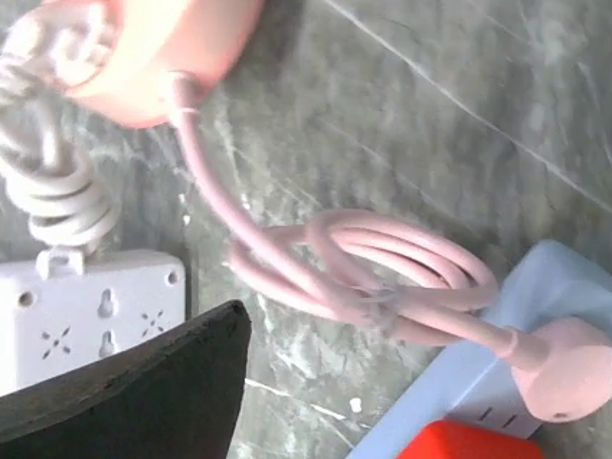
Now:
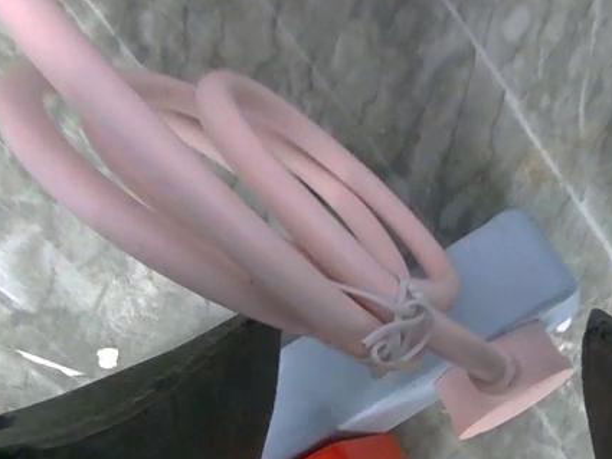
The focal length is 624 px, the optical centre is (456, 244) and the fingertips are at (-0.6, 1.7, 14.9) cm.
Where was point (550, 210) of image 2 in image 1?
out of view
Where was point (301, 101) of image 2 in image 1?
[419, 213]
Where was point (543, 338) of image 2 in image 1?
[584, 332]
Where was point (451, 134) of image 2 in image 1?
[519, 205]
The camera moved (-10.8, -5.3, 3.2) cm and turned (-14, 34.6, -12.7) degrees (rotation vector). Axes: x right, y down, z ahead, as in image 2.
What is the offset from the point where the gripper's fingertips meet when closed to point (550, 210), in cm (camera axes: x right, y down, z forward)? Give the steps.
Same point in image 1: out of view, so can't triangulate
Estimated depth ~ 19.6 cm
Right of the camera = (x - centre x) * depth / focal length = (550 - 456) * 19.6 / 624 = 3.0 cm
Down from the camera = (y - centre y) * depth / focal length = (210 - 244) * 19.6 / 624 = -1.1 cm
Offset = (right, down, depth) - fingertips = (3.0, -1.1, 19.6) - (-0.6, 1.7, 14.9) = (3.6, -2.8, 4.7) cm
If I closed now, would that point be between the fingertips? no
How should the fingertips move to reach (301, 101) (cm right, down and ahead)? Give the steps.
Same point in image 1: (419, 213)
Lens distortion: small
Corrected for the turn = (419, 213) rotated by (14, -34.6, 12.7) degrees = (-12, -42)
Shift in x = -12 - 301 = -313 px
Pixels from centre = -12 - 456 = -468 px
Depth = (focal length * move right - pixels from centre * move ahead) / shift = (624 * (-10.8) - (-468) * 3.2) / (-313) = (-6739.2 - (-1497.6)) / (-313) = -5241.6 / (-313) = 16.7 cm
Right of the camera = (x - centre x) * depth / focal length = (301 - 456) * 16.7 / 624 = -4.1 cm
Down from the camera = (y - centre y) * depth / focal length = (101 - 244) * 16.7 / 624 = -3.8 cm
Offset = (right, down, depth) - fingertips = (-4.1, -3.8, 16.7) - (-0.6, 1.7, 14.9) = (-3.5, -5.5, 1.8) cm
If I closed now, would that point be between the fingertips? no
